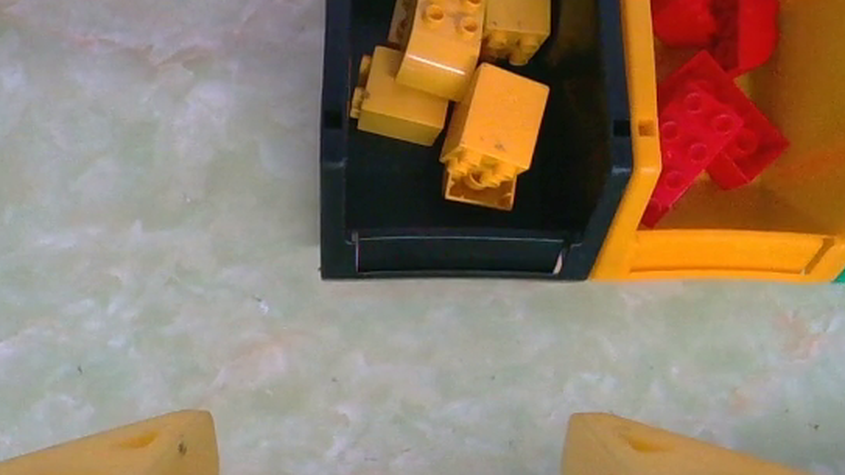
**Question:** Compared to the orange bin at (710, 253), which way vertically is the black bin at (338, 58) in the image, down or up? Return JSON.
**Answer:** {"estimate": "up"}

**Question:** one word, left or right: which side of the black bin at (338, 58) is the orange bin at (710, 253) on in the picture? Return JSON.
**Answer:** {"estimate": "right"}

